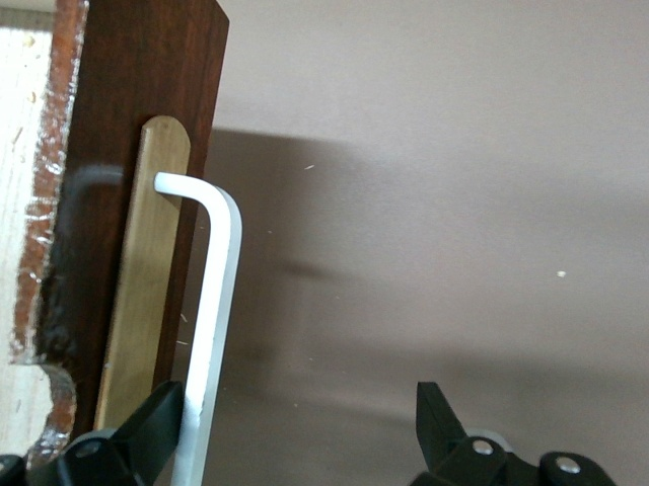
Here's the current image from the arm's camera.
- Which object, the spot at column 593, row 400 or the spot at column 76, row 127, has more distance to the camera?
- The more distant is the spot at column 593, row 400.
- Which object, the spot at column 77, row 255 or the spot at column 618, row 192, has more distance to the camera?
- The more distant is the spot at column 618, row 192.
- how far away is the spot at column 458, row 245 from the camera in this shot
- Somewhere near 27.2 centimeters.
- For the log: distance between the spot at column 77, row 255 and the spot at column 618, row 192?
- My estimate is 30.3 centimeters.
